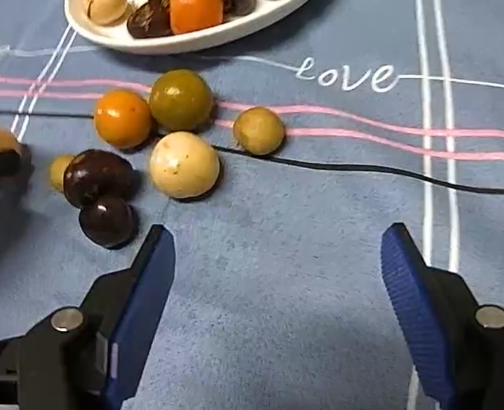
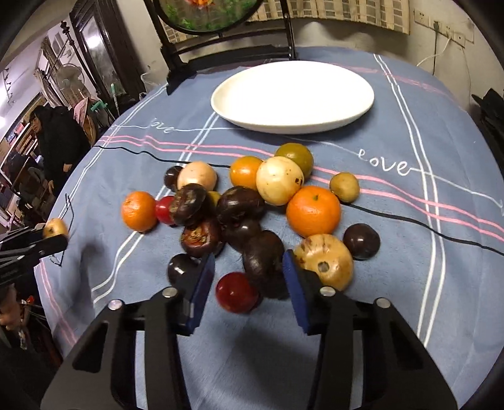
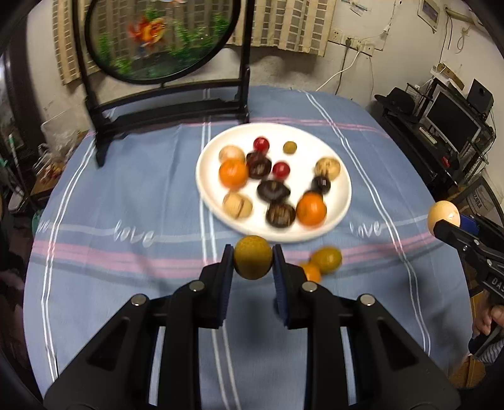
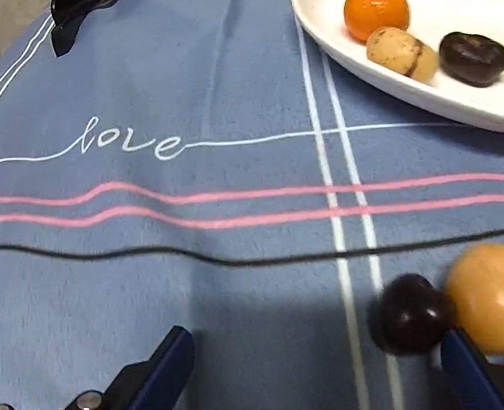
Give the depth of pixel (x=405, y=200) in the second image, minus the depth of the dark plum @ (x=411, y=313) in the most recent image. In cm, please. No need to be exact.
4 centimetres
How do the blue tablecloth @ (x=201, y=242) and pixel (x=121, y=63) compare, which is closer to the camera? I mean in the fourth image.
The blue tablecloth @ (x=201, y=242)
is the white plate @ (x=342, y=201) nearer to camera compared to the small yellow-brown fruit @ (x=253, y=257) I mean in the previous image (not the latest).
No
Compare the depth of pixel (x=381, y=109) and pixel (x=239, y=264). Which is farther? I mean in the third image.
Pixel (x=381, y=109)
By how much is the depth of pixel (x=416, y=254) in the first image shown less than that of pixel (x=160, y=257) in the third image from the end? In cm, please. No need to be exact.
7 centimetres
